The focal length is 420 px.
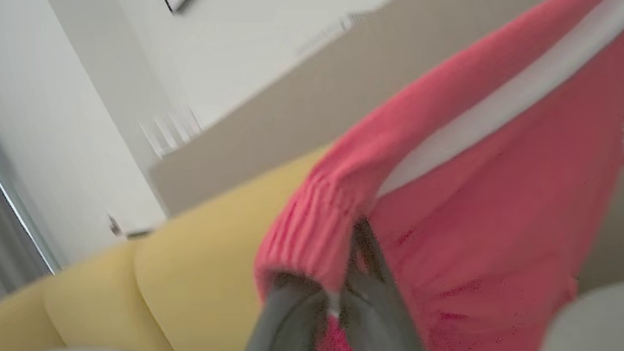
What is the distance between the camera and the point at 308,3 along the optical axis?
4.320 ft

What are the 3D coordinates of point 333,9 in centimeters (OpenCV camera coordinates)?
(6.4, -49.7, 127.6)

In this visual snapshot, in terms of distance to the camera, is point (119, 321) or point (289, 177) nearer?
point (289, 177)

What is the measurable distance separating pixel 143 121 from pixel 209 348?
101.1 centimetres

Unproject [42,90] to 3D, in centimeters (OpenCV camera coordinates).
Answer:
(-125.8, -39.8, 200.9)

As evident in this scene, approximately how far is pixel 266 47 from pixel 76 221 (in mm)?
1627

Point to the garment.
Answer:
(512, 201)

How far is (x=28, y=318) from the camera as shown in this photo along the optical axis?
7.107 ft

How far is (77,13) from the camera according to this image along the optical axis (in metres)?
1.745

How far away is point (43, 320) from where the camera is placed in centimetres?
219.6

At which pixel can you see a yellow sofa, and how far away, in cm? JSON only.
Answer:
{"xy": [166, 289], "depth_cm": 126.2}

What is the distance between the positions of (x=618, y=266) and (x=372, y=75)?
2.071 feet

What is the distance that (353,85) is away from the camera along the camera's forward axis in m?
0.990

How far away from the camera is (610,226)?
750 mm

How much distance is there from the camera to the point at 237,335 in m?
1.080

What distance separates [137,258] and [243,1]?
937 mm

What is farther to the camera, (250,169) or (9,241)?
(9,241)

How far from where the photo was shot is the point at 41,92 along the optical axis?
79.84 inches

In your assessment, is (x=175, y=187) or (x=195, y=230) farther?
(x=175, y=187)
